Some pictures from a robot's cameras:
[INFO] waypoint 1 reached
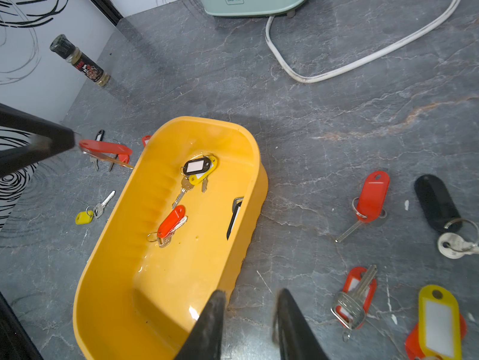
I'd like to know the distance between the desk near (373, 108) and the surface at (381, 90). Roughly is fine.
about 23 mm

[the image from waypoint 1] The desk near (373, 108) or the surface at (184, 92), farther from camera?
the surface at (184, 92)

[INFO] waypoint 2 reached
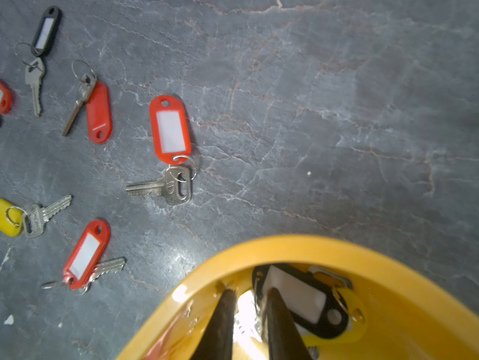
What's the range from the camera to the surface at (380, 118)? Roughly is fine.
about 106 mm

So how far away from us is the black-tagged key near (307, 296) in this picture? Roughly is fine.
about 98 mm

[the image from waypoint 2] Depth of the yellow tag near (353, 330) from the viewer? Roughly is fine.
about 92 mm

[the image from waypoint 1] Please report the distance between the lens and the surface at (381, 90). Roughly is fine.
about 219 mm

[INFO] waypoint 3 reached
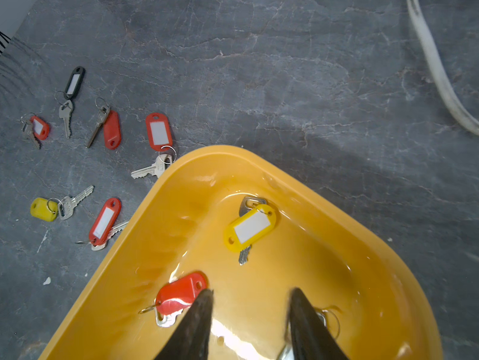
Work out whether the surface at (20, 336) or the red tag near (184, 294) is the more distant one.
the surface at (20, 336)

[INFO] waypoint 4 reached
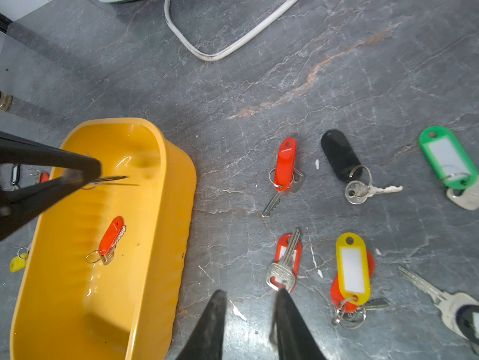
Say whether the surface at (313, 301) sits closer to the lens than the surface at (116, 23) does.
yes

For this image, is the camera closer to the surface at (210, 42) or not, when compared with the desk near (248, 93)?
no

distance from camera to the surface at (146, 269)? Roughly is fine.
about 163 mm

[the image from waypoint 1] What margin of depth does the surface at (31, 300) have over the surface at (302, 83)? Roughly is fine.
about 104 mm

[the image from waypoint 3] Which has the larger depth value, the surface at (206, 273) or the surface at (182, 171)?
the surface at (206, 273)

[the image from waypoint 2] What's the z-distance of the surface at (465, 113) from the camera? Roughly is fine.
about 94 mm

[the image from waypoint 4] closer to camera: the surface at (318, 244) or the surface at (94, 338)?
the surface at (318, 244)

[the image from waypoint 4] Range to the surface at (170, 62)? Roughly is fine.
about 290 mm

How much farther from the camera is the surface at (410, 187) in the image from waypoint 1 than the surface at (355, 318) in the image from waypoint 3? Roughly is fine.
45 mm

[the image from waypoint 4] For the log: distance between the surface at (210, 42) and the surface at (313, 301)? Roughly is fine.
about 299 mm

